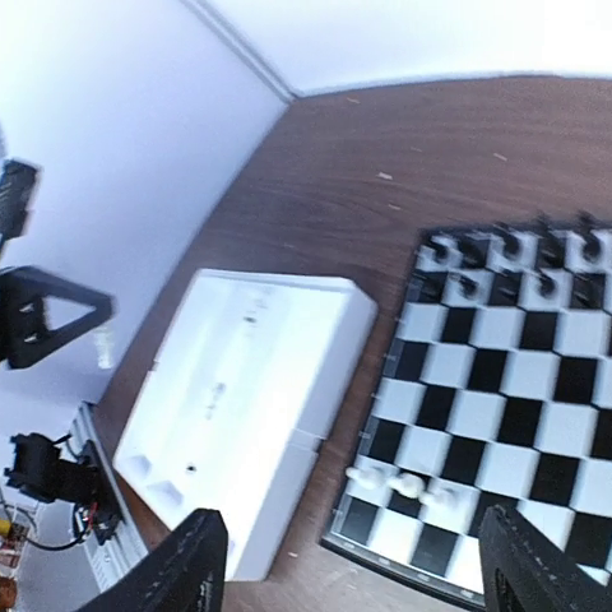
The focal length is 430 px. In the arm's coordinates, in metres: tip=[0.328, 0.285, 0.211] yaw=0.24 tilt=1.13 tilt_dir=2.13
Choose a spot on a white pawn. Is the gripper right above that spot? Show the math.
White pawn: at (409, 485)
Where the gripper would land: (528, 541)
Gap right in the image ≈ -0.073 m
Gap up in the image ≈ 0.050 m
Image right, in the arm's axes = (cos(yaw), sin(yaw)) = (cos(0.24), sin(0.24)) = (0.971, 0.238)
Image up, in the arm's axes = (-sin(yaw), cos(yaw)) = (-0.238, 0.971)
Move = gap right * image right + gap up * image up = -0.073 * (0.971, 0.238) + 0.050 * (-0.238, 0.971) = (-0.083, 0.031) m
Goal = tip + move = (0.328, 0.285) + (-0.083, 0.031) = (0.245, 0.316) m
Distance to move = sqrt((-0.083)^2 + 0.031^2) = 0.089 m
Lined up (within 0.02 m)? 0.089 >= 0.02, so no
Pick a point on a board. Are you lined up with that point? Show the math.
Board: at (579, 411)
Where the gripper would land: (528, 541)
Gap right in the image ≈ 0.045 m
Gap up in the image ≈ 0.072 m
Image right, in the arm's axes = (cos(yaw), sin(yaw)) = (cos(0.24), sin(0.24)) = (0.971, 0.238)
Image up, in the arm's axes = (-sin(yaw), cos(yaw)) = (-0.238, 0.971)
Move = gap right * image right + gap up * image up = 0.045 * (0.971, 0.238) + 0.072 * (-0.238, 0.971) = (0.027, 0.081) m
Goal = tip + move = (0.328, 0.285) + (0.027, 0.081) = (0.355, 0.366) m
Distance to move = sqrt(0.027^2 + 0.081^2) = 0.085 m
Lined up (within 0.02 m)? 0.085 >= 0.02, so no
